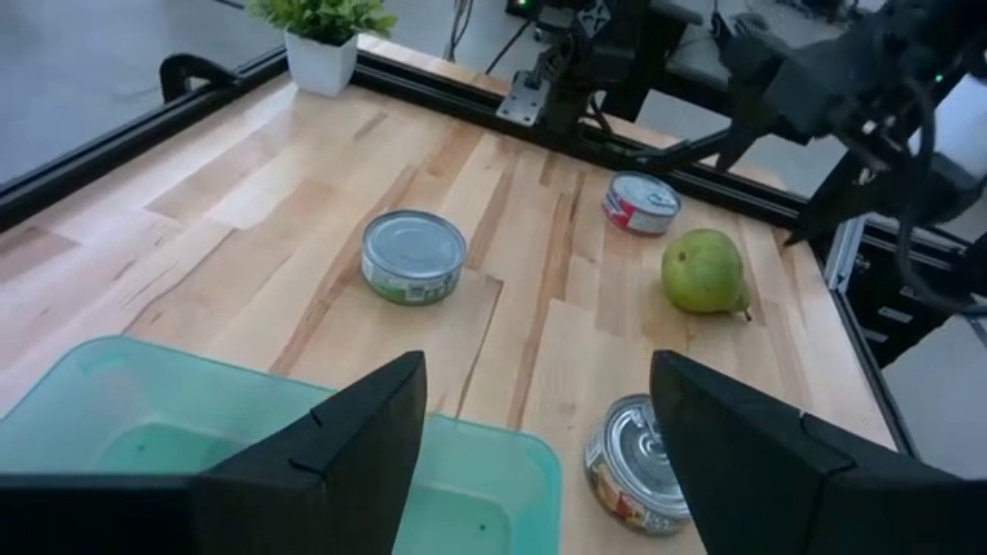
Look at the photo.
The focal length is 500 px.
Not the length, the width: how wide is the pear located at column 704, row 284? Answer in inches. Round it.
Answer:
About 3 in across.
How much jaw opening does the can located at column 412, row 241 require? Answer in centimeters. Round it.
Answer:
That'd be about 8 cm.
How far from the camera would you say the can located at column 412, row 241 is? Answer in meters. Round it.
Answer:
Estimated at 0.41 m.
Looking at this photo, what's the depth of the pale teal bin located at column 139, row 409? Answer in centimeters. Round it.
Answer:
About 28 cm from the camera.
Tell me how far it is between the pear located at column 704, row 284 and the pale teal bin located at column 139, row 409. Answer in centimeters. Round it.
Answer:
Around 43 cm.
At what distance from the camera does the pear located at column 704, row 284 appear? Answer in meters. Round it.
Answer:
Its depth is about 0.45 m.
